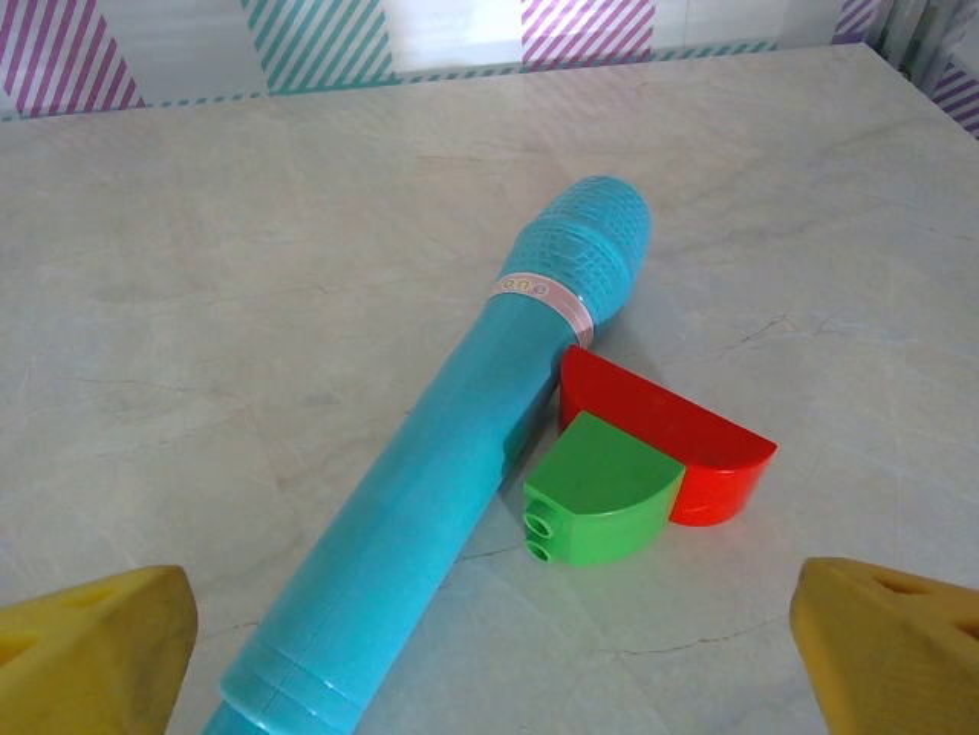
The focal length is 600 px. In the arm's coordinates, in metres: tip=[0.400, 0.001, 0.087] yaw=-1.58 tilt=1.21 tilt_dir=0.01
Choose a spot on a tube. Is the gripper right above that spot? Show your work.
Tube: pixel (461, 507)
Where the gripper would land: (507, 718)
Gap right in the picture ~ -0.010 m
Gap up in the picture ~ 0.043 m
Picture right, in the arm's axes = (cos(yaw), sin(yaw)) = (cos(-1.58), sin(-1.58)) = (-0.009, -1.000)
Picture up, in the arm's axes = (-sin(yaw), cos(yaw)) = (1.000, -0.009)
Move = gap right * picture right + gap up * picture up = -0.010 * (-0.009, -1.000) + 0.043 * (1.000, -0.009) = (0.043, 0.010) m
Target = tip + move = (0.400, 0.001) + (0.043, 0.010) = (0.443, 0.011) m
Length of the move = sqrt(0.043**2 + 0.010**2) = 0.044 m
Lined up (within 0.02 m)? 0.044 >= 0.02, so no
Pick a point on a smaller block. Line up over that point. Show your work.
Smaller block: pixel (604, 487)
Where the gripper would land: (507, 718)
Gap right in the picture ~ 0.027 m
Gap up in the picture ~ 0.044 m
Picture right, in the arm's axes = (cos(yaw), sin(yaw)) = (cos(-1.58), sin(-1.58)) = (-0.009, -1.000)
Picture up, in the arm's axes = (-sin(yaw), cos(yaw)) = (1.000, -0.009)
Move = gap right * picture right + gap up * picture up = 0.027 * (-0.009, -1.000) + 0.044 * (1.000, -0.009) = (0.044, -0.027) m
Target = tip + move = (0.400, 0.001) + (0.044, -0.027) = (0.444, -0.026) m
Length of the move = sqrt(0.044**2 + (-0.027)**2) = 0.052 m
Already lined up (within 0.02 m)? 0.052 >= 0.02, so no
